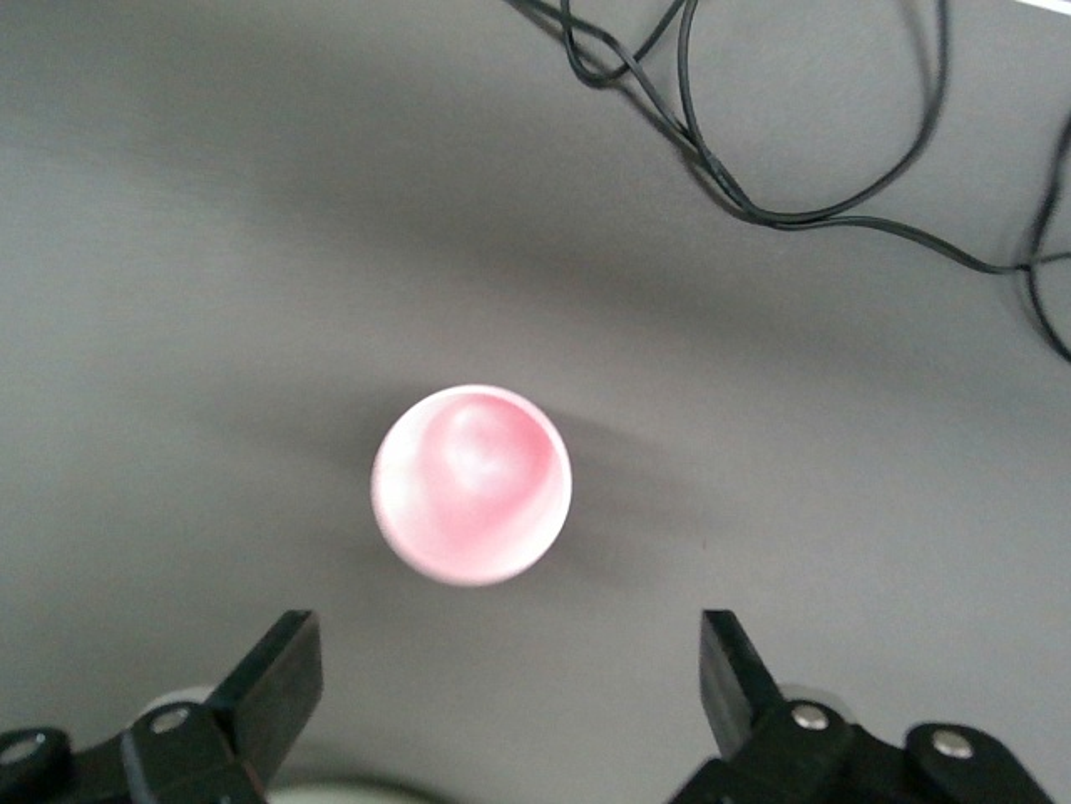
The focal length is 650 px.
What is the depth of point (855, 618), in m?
0.335
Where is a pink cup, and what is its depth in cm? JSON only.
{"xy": [471, 473], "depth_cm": 32.1}
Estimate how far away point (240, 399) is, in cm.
33.5
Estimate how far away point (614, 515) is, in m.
0.334
